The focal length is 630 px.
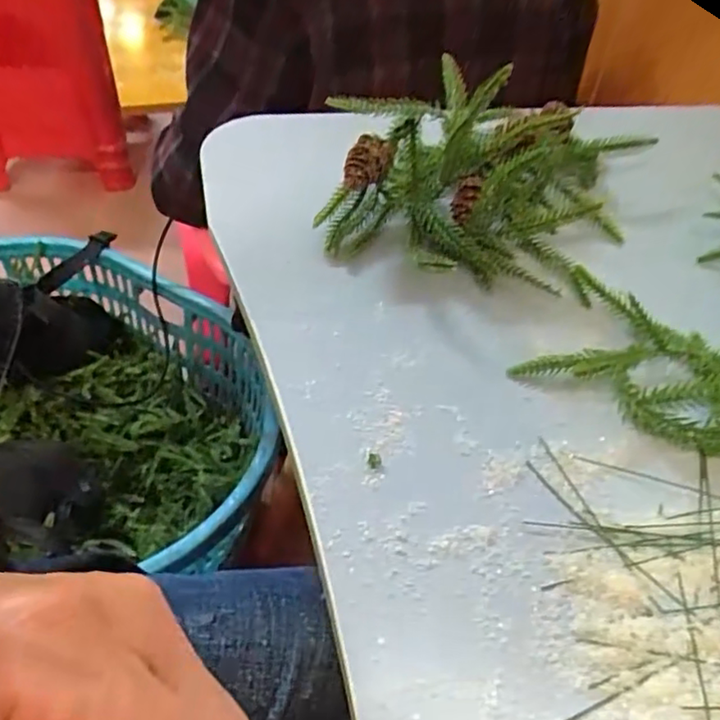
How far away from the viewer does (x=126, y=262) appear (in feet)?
3.18

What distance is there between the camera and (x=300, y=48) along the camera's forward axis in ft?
2.16

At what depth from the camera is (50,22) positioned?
49.74 inches

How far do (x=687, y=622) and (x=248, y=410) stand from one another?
76.6 cm

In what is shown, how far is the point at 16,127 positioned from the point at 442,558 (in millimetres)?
1658

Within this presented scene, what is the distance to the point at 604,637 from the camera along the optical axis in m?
0.23

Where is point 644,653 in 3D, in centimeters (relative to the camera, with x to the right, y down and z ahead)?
(10.5, 10.8, 23.2)

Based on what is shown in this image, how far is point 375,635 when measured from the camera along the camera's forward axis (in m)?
0.23

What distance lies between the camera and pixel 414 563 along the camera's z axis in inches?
9.88

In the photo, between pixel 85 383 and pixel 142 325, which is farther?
pixel 142 325

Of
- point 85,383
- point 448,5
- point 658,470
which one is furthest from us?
point 85,383

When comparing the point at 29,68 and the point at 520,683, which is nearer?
the point at 520,683

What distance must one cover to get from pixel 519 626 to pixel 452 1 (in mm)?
590

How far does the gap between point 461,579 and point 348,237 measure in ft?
0.70

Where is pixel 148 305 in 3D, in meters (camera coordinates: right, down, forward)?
(-0.345, -0.089, 1.023)

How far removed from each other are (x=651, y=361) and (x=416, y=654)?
0.635 ft

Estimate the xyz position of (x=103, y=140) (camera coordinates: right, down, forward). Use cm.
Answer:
(-63.6, -54.5, 156.3)

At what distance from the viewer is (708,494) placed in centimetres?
28.2

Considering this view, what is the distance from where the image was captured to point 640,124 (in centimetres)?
48.9

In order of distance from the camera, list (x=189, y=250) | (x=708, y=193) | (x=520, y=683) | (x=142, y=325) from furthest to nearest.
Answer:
(x=142, y=325) > (x=189, y=250) > (x=708, y=193) > (x=520, y=683)

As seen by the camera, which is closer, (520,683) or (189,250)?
(520,683)

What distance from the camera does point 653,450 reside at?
0.973ft

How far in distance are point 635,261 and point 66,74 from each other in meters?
1.33
